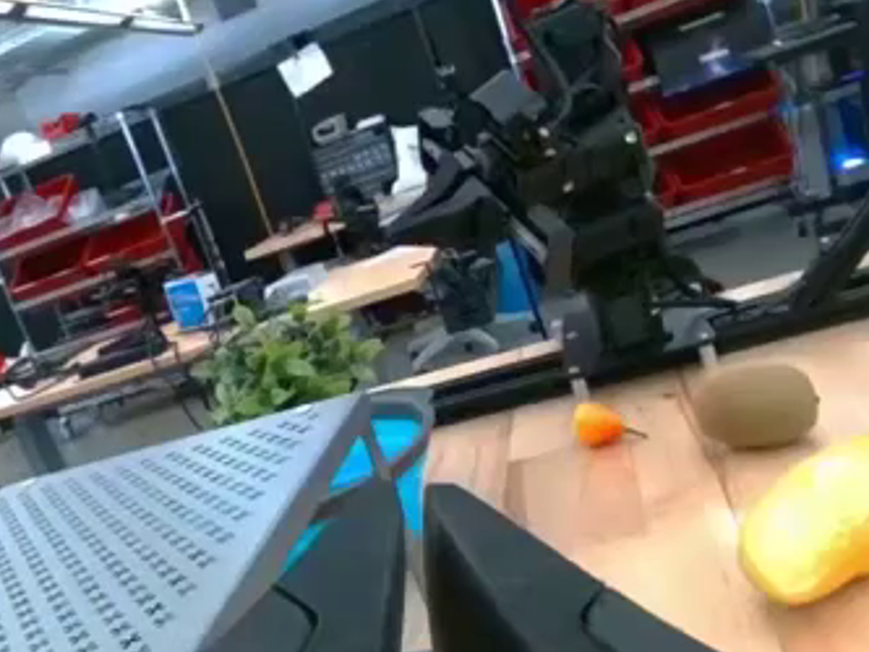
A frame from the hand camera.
* **remaining stroke from the gripper tips to the yellow fruit @ [854, 507] (centimeters):** 24.2
* **lateral correction for the yellow fruit @ [854, 507]:** right
